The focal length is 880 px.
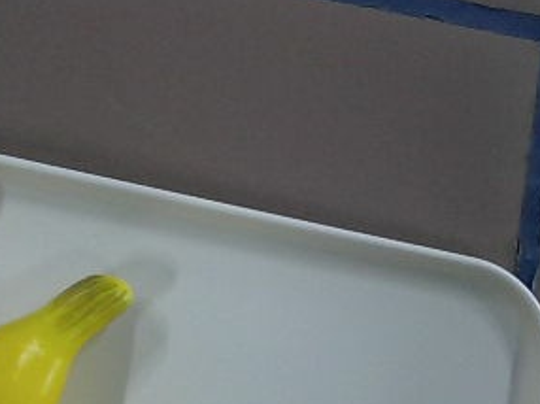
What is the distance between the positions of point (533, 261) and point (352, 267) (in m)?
0.066

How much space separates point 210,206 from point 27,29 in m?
0.090

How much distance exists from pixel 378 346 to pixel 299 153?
0.073 metres

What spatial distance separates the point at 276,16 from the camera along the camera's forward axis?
315 mm

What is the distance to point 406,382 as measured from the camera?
303 millimetres

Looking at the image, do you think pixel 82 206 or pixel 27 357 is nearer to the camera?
pixel 27 357

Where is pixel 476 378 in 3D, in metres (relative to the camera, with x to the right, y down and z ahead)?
(0.072, 0.061, 0.304)

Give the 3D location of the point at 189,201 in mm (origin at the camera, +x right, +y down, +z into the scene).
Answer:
(-27, 0, 298)

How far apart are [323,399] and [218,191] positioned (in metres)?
0.080

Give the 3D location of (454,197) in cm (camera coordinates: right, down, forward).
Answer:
(6.6, -0.2, 31.2)

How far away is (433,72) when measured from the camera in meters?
0.316

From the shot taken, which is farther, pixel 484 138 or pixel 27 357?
pixel 484 138

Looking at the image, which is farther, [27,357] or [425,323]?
[425,323]

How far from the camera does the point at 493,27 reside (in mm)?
319

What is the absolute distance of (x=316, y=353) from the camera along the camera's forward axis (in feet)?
0.991

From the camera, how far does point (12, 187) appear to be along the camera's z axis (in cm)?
30.2

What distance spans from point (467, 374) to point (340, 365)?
4.4 cm

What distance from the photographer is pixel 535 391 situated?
30.1 cm

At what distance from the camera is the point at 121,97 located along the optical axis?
0.308 metres

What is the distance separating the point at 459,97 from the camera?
31.6 cm

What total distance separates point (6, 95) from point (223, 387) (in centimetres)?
12.5
